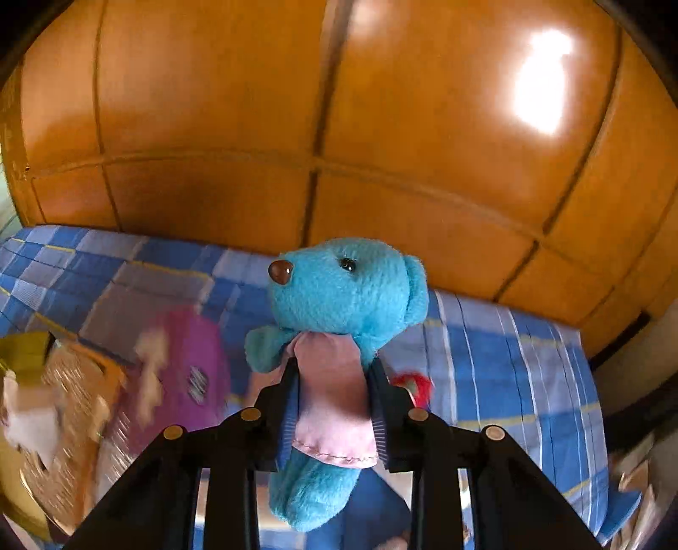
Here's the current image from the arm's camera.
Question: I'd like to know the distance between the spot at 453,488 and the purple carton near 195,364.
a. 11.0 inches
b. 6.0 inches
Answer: b

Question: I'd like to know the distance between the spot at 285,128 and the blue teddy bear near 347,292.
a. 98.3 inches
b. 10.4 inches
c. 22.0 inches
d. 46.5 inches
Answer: b

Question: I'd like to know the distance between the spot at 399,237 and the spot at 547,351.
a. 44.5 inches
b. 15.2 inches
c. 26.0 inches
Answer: b

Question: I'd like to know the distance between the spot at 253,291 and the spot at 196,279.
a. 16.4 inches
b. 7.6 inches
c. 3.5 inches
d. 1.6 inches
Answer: c

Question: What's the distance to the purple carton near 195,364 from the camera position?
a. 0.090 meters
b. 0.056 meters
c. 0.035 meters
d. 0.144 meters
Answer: d

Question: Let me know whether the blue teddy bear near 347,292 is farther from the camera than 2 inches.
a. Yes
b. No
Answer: a

